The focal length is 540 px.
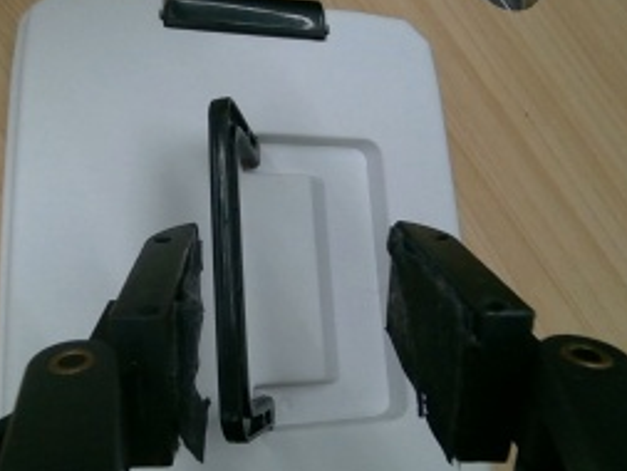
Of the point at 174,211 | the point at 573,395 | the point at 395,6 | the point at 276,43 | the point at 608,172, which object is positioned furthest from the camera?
the point at 608,172

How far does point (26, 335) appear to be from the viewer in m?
0.164

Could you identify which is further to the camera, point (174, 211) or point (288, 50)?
point (288, 50)

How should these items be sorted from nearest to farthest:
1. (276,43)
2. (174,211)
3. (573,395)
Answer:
(573,395)
(174,211)
(276,43)

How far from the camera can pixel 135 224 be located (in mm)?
184

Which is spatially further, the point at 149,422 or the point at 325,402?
the point at 325,402

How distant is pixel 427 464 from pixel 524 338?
14.4 cm

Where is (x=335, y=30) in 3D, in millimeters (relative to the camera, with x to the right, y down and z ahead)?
(9, -87, 229)

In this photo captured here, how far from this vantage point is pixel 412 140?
0.231 m

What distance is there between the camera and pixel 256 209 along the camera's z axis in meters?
0.201

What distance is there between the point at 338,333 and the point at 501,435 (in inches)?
4.88

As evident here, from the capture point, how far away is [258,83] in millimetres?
212

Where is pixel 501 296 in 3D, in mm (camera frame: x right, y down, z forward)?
(26, 9, 80)

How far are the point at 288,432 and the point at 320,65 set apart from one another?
14.3 cm

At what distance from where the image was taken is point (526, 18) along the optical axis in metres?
0.301

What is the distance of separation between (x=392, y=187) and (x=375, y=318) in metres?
0.053

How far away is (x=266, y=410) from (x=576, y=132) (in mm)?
221

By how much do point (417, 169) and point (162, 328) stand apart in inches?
6.78

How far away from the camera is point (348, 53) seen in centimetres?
22.8

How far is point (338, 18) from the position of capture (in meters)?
0.230

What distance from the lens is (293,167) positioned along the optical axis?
212mm

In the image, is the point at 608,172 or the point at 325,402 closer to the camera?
the point at 325,402

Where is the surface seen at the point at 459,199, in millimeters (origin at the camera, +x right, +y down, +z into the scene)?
(67, -17, 260)
